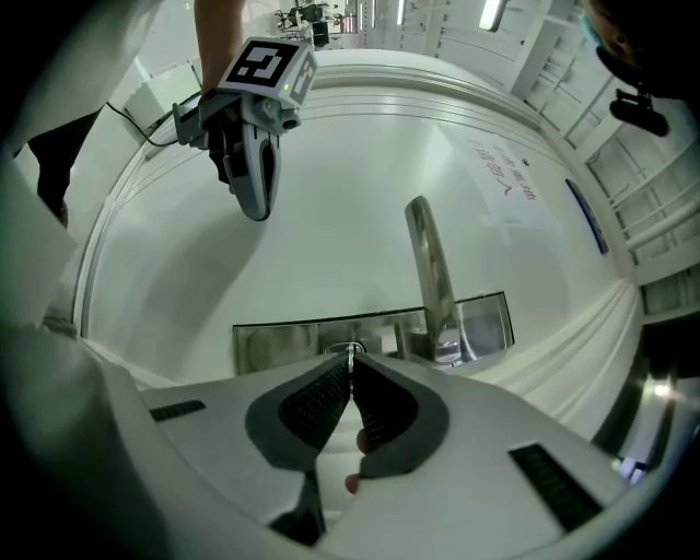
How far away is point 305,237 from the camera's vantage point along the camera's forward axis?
0.197 metres

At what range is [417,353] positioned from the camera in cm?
14.3

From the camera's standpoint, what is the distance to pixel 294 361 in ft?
0.480

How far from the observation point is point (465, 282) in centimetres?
17.7

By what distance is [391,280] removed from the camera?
179 mm

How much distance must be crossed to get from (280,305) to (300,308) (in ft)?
0.076

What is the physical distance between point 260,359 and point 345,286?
0.118 meters

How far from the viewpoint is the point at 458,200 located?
212 mm

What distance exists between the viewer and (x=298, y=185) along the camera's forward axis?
22.0 cm

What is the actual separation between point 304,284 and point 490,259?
9.53 inches

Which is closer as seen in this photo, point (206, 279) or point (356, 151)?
point (206, 279)

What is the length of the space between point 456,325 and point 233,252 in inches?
10.09

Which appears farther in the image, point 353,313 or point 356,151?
point 356,151

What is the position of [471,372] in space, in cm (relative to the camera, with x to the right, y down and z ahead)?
(12.8, 10.3, 13.9)

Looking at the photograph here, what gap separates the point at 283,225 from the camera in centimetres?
20.2

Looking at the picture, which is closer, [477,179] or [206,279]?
[206,279]

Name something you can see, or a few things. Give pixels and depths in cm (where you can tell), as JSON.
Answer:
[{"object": "lock plate", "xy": [284, 339], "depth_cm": 15.3}, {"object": "key", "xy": [350, 350]}]

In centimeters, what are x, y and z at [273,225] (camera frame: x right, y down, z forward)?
(-10.4, -6.6, 20.3)
